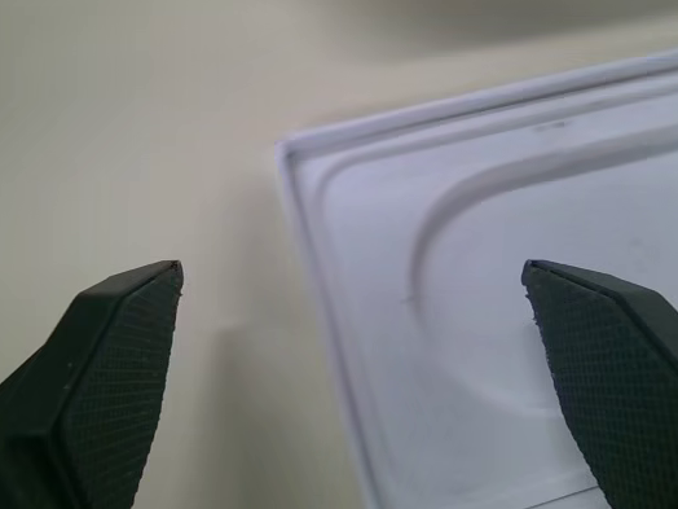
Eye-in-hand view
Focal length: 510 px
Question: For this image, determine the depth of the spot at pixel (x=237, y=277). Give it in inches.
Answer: Roughly 4.6 in

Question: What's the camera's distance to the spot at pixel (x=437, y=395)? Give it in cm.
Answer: Roughly 11.0 cm

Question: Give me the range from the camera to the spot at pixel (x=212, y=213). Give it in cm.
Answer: Roughly 12.2 cm

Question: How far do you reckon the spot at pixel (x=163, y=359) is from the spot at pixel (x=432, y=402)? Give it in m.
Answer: Roughly 0.057 m

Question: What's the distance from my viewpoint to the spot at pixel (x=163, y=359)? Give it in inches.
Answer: Roughly 3.5 in

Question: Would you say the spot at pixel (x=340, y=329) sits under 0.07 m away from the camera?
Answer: No

